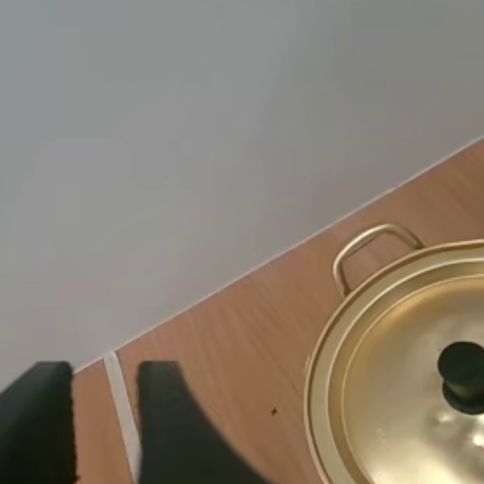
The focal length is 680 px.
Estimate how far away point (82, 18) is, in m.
0.362
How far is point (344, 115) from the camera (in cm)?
45.4
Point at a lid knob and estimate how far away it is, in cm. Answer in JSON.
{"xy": [472, 387], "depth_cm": 29.8}
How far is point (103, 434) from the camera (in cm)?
50.0
